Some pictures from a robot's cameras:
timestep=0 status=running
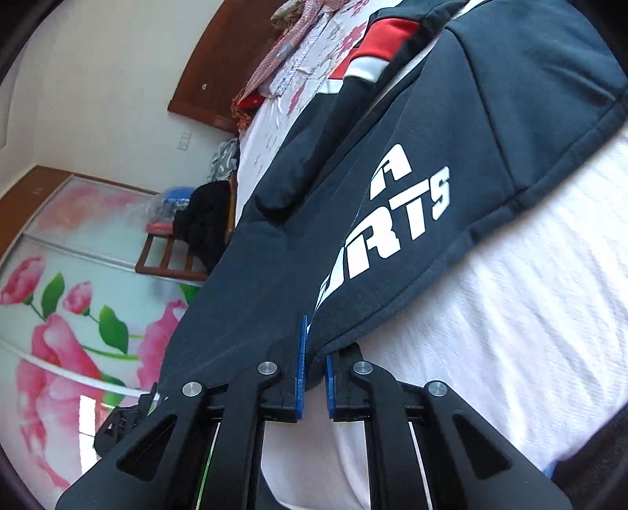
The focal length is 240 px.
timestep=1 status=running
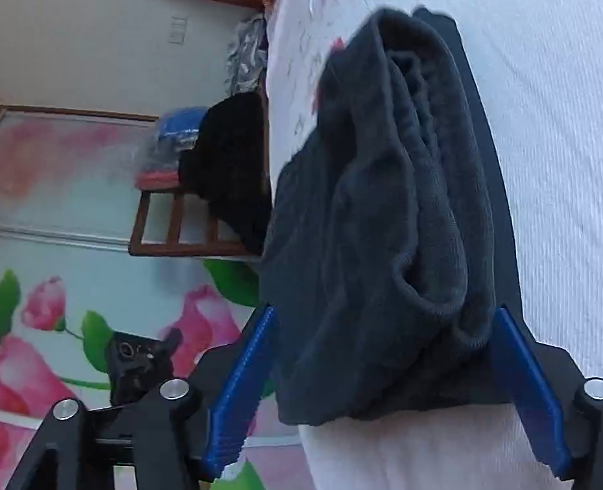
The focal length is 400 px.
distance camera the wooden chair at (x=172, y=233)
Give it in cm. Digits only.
134.9
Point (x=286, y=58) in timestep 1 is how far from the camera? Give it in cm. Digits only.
77.9
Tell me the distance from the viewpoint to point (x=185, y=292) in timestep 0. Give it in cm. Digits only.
134.5
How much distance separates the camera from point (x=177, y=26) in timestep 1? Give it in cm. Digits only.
175.7
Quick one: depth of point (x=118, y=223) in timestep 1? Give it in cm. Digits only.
164.5
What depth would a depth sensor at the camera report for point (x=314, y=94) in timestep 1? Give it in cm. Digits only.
49.2
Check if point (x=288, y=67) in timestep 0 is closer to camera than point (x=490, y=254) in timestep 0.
No
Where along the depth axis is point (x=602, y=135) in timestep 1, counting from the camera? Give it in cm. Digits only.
10.4
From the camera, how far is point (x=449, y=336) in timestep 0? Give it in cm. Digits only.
13.5
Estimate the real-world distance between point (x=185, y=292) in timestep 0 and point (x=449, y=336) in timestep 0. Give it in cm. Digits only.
150.7
